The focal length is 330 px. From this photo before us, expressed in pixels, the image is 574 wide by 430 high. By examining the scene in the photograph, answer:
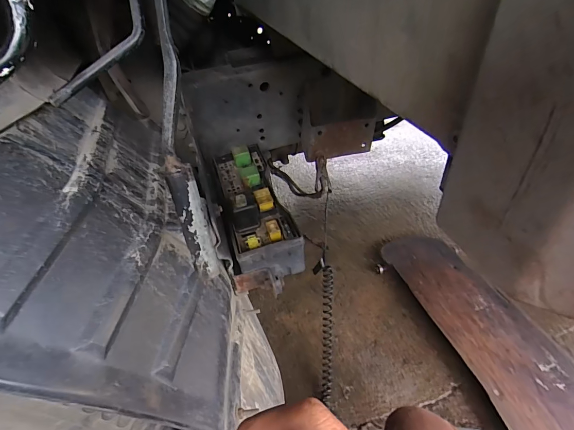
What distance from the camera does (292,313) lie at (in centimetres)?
100.8

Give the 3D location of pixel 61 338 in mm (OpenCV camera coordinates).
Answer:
(-160, 87, 222)

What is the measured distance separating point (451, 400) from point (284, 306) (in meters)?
0.469

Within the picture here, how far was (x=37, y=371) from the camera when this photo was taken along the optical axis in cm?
20.4

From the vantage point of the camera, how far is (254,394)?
0.451 metres

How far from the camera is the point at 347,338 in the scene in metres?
0.954

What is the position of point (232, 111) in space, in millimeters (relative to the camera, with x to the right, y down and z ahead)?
(-108, -203, 645)

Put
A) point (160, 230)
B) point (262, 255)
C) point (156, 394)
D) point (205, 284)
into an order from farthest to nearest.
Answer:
1. point (262, 255)
2. point (205, 284)
3. point (160, 230)
4. point (156, 394)

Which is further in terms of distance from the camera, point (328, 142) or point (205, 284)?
point (328, 142)

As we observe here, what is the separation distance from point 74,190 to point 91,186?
15mm

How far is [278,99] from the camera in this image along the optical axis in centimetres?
66.4

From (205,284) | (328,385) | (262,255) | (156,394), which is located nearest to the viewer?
(156,394)

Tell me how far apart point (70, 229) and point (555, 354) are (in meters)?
1.100

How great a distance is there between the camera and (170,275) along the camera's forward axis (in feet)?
1.044

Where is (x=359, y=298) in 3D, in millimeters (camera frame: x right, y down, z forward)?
(218, 260, 1067)

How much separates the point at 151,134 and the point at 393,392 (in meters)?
0.800

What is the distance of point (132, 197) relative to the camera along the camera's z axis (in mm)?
312

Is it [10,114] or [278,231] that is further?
[278,231]

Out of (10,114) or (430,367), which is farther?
(430,367)

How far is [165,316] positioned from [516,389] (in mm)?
867

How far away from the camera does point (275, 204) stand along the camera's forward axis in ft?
1.522

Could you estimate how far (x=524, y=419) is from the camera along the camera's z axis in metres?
0.764

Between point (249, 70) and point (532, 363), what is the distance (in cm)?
93.7
